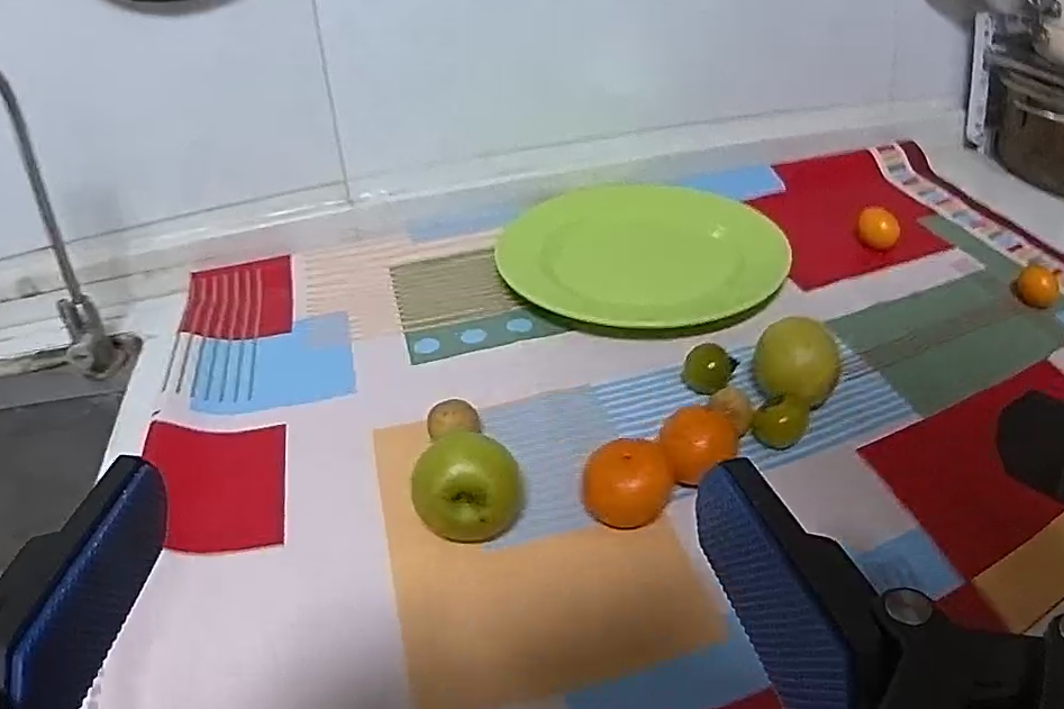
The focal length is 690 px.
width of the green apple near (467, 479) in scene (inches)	1.9
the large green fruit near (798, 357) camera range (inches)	12.6
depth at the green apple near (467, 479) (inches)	11.1
